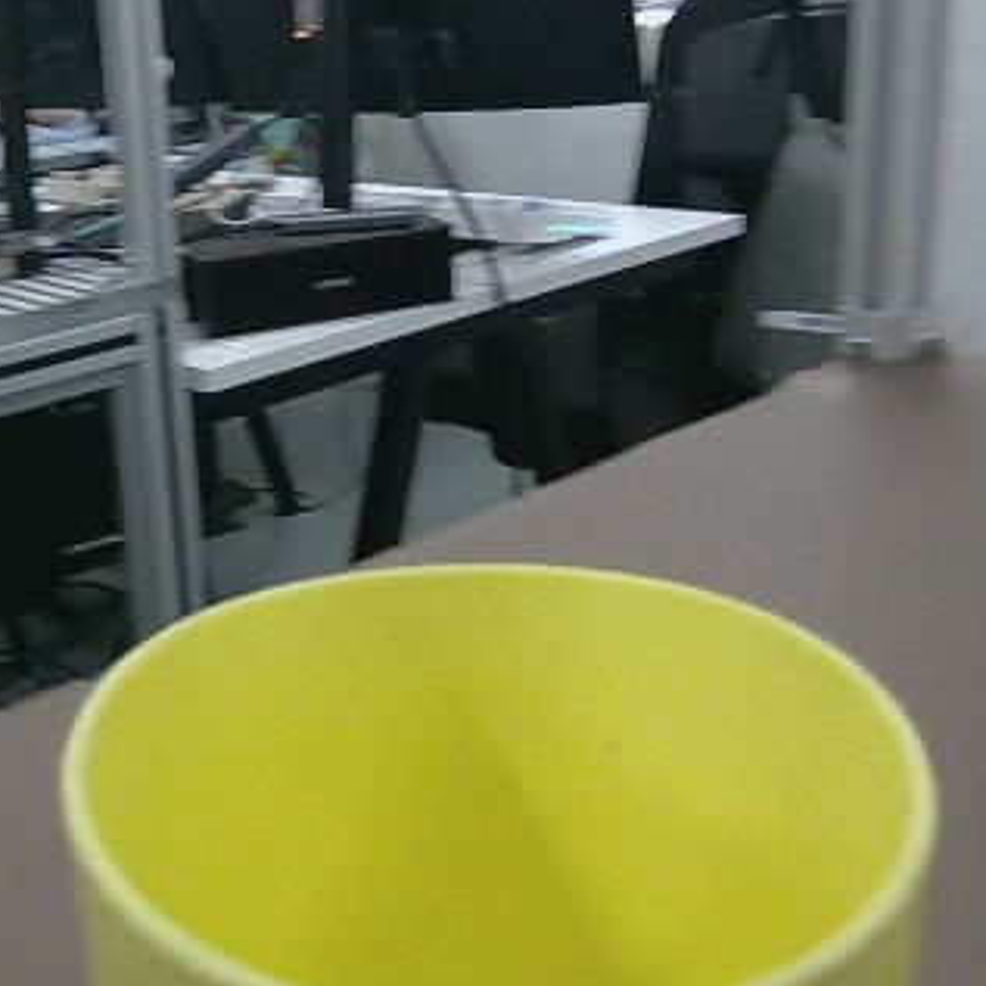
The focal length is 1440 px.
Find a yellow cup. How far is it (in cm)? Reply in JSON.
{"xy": [440, 825], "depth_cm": 15.3}
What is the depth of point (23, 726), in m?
0.416
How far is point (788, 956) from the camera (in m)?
0.135
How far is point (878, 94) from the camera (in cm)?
66.8
